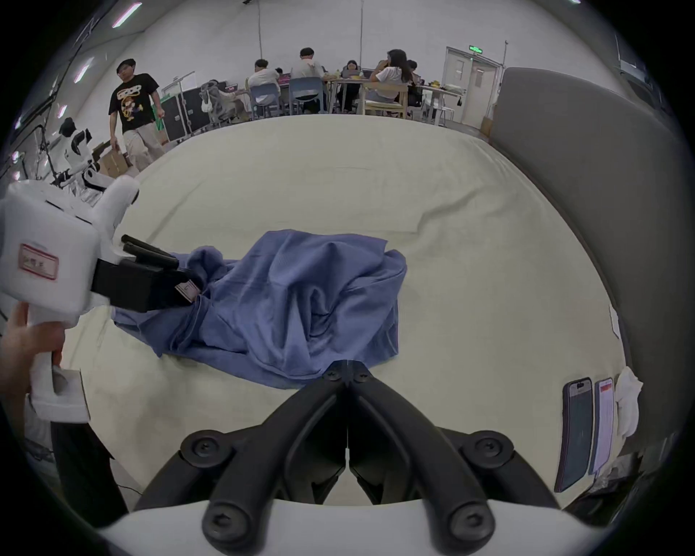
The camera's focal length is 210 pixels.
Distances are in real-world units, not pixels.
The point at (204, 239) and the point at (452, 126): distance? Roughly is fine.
~5520 mm
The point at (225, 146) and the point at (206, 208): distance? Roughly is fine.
~521 mm
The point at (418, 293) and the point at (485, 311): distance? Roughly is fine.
~92 mm
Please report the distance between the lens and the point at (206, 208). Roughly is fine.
~345 mm
